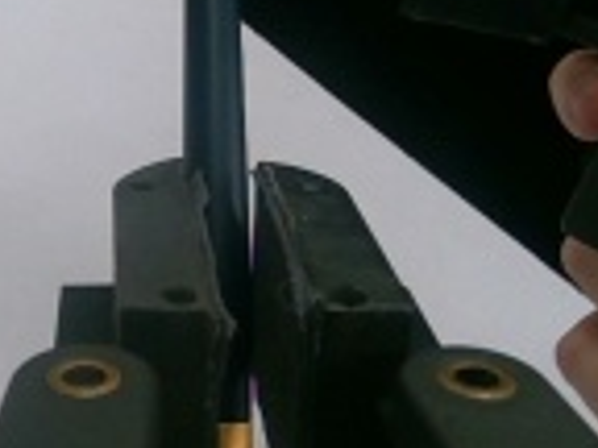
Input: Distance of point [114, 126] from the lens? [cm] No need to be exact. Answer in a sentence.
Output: I'd estimate 41 centimetres.
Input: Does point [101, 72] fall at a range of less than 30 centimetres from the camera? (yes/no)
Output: No
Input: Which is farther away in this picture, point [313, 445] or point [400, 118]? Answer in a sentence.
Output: Point [400, 118] is further.
